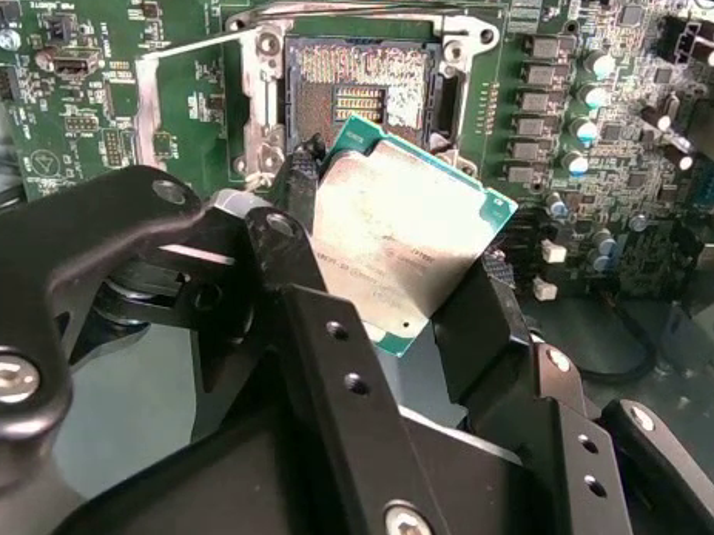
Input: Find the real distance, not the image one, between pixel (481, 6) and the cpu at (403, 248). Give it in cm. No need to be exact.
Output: They're about 13 centimetres apart.
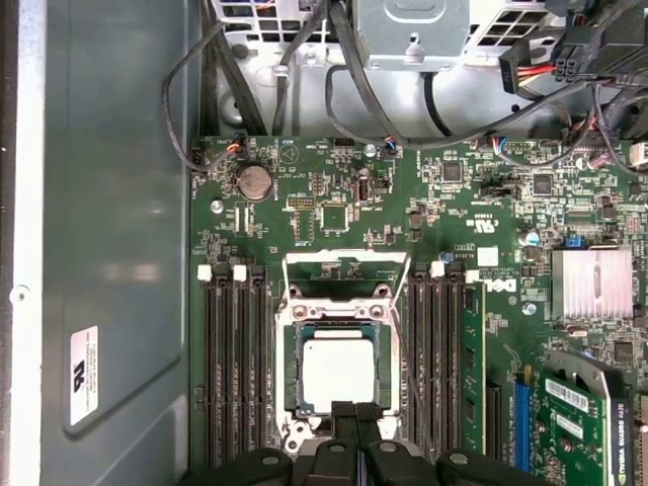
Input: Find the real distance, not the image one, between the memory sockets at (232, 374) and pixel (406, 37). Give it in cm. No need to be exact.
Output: They're about 20 centimetres apart.
